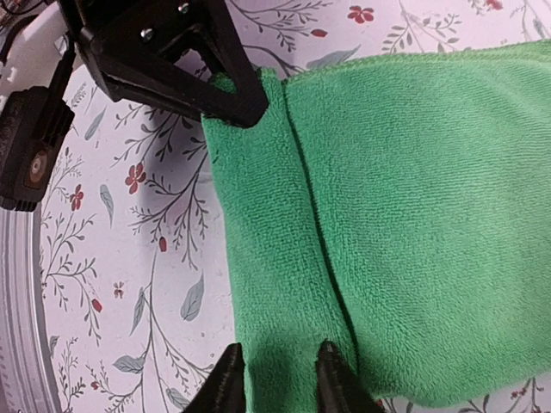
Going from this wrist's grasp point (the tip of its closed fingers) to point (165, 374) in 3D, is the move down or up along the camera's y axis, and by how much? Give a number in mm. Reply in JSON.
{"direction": "down", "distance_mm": 42}

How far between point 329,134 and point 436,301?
0.080 m

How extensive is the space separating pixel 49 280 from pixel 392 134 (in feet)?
0.827

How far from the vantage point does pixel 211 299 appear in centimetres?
13.6

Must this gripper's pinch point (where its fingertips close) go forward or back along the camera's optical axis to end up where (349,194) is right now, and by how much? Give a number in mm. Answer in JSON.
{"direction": "forward", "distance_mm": 19}

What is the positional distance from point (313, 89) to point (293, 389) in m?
0.130

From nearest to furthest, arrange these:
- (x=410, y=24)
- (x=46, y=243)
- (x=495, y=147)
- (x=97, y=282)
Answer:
(x=495, y=147), (x=410, y=24), (x=97, y=282), (x=46, y=243)

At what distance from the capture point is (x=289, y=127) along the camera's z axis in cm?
12.6

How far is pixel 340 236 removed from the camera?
109 millimetres

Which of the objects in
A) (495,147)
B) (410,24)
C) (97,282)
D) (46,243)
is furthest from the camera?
(46,243)

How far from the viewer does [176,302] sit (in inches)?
5.57

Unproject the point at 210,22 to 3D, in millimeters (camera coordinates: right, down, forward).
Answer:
(-30, -83, 114)

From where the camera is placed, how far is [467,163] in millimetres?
100

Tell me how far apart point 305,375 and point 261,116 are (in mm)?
111

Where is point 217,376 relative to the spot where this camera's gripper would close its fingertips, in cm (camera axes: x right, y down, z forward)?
(-2.0, 0.0, -1.5)

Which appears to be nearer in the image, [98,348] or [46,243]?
[98,348]

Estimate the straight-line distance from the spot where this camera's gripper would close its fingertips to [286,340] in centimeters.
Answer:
0.9

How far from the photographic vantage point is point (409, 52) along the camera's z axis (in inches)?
5.16

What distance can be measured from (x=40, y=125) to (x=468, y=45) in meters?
0.219

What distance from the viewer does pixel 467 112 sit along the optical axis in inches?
4.09

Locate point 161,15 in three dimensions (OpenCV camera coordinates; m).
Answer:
(-0.049, -0.081, 0.100)

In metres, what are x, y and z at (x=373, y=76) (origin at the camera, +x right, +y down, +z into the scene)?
(0.044, -0.059, 0.120)

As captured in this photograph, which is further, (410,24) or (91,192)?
(91,192)

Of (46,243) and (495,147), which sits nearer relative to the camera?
(495,147)

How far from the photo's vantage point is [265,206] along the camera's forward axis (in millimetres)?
114

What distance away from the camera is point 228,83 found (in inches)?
5.30
